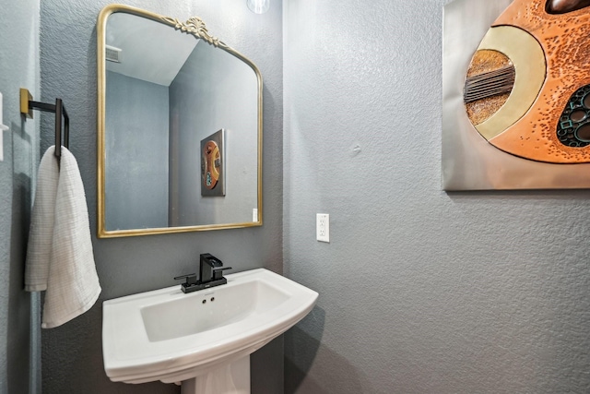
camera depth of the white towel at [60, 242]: 67.9cm
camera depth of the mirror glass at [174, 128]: 102.7cm
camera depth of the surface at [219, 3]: 109.6cm
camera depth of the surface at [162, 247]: 98.7cm
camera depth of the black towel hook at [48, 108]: 69.8cm
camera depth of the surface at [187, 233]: 104.1cm
